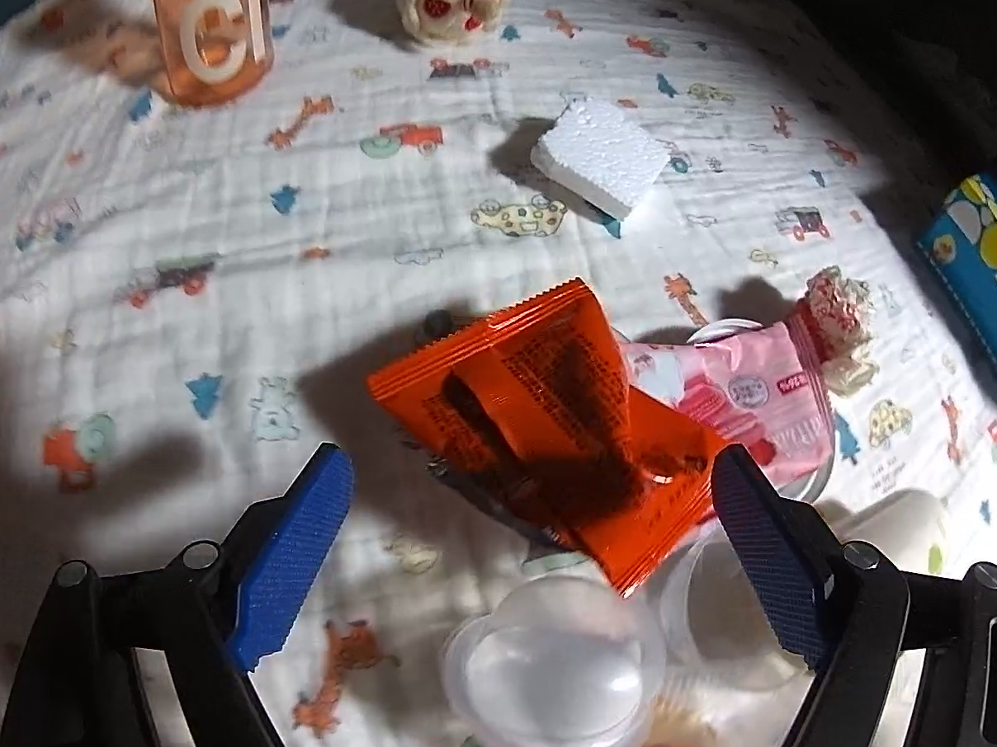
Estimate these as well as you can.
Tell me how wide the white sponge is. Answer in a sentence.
I'd estimate 5.9 centimetres.

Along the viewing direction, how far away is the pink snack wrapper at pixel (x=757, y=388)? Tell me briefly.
Estimated at 20.0 centimetres.

